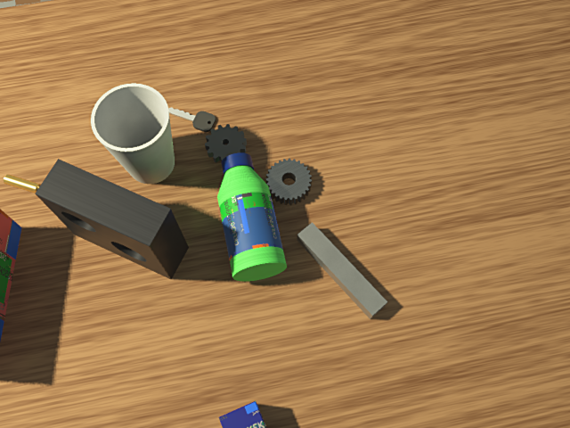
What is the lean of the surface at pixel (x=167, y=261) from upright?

around 0°

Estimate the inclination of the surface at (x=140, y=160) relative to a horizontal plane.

around 83°

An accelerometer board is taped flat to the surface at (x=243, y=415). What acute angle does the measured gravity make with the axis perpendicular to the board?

around 0°

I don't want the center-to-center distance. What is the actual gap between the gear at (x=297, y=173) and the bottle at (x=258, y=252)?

around 0.4 cm

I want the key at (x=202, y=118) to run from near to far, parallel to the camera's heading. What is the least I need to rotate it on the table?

around 69°

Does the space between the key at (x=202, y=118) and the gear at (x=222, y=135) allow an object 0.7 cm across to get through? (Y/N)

N

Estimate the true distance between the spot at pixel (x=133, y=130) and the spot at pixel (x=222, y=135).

around 8.8 cm

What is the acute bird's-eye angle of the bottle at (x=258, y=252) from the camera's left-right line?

around 78°

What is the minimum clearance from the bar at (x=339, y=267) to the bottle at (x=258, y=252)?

around 1.8 cm

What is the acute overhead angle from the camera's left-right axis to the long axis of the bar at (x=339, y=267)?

around 49°

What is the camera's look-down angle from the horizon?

around 69°

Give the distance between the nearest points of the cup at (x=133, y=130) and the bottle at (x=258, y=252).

around 4.8 cm

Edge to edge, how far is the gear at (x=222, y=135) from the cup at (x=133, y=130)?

around 3.2 cm

